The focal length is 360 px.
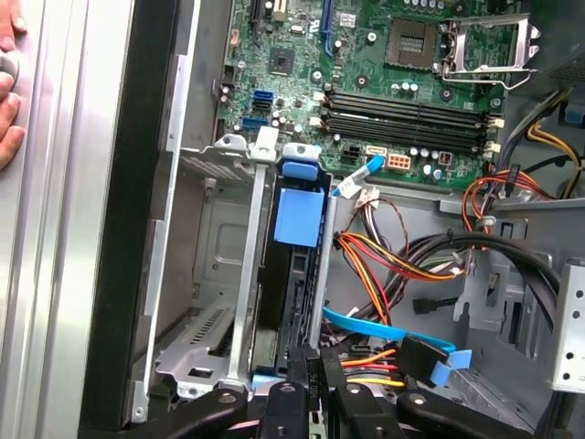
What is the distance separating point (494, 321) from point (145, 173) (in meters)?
0.267

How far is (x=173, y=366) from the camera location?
18.6 centimetres

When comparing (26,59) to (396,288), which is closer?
(396,288)

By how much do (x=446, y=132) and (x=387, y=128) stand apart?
51 mm

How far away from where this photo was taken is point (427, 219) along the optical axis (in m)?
0.328

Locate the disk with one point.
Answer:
[294, 275]

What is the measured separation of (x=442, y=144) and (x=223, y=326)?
0.770 feet

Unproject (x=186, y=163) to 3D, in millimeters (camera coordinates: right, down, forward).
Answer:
(-71, -41, 240)

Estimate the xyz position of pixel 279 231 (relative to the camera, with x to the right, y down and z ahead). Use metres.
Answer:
(-0.006, 0.004, 0.175)

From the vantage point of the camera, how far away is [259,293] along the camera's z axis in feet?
0.592

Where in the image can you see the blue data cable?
[384, 330]

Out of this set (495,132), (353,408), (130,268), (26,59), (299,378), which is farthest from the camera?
(26,59)

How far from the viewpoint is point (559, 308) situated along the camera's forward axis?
0.573 feet

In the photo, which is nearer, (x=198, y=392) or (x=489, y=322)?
(x=198, y=392)

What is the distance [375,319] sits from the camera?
26.0 centimetres

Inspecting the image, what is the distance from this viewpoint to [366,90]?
12.36 inches

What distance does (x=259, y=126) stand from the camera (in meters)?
0.311

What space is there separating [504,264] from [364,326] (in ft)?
0.433

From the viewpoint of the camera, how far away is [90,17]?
1.086 ft
